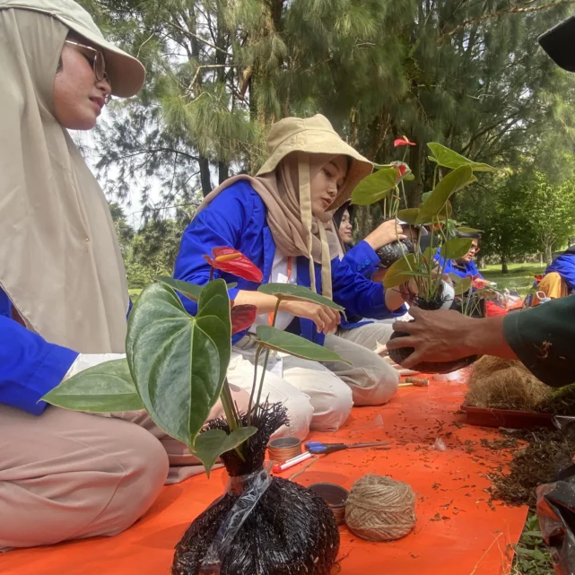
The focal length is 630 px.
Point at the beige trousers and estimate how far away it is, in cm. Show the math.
Position in the image: (319, 384)
Edges: (229, 379), (396, 386)
Span in pixels = sqrt((396 - 229)^2 + (386 - 379)^2) = 167 px
Physical span: about 43.0 cm
Depth = focal length * physical span / span in pixels = 630 * 43.0 / 167 = 162.2 cm
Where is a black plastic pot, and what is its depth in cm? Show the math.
Position in the image: (428, 365)
Edges: (396, 322), (454, 370)
Span in pixels = sqrt((454 - 396)^2 + (370 - 322)^2) = 75 px
Physical span: about 14.5 cm
Depth = focal length * physical span / span in pixels = 630 * 14.5 / 75 = 121.8 cm
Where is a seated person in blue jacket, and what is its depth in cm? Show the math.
Position in the image: (298, 257)
Edges: (272, 126), (330, 428)
Span in pixels = sqrt((330 - 272)^2 + (428 - 126)^2) = 308 px
Physical span: about 82.4 cm
Depth = focal length * physical span / span in pixels = 630 * 82.4 / 308 = 168.5 cm
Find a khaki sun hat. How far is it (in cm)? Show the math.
Position in the image: (314, 143)
Edges: (270, 130), (370, 171)
Span in pixels = sqrt((370 - 270)^2 + (171 - 130)^2) = 108 px
Physical span: about 29.6 cm
Depth = focal length * physical span / span in pixels = 630 * 29.6 / 108 = 172.7 cm
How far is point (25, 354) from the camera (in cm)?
98.7
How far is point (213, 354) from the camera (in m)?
0.66
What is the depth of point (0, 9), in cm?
114.9
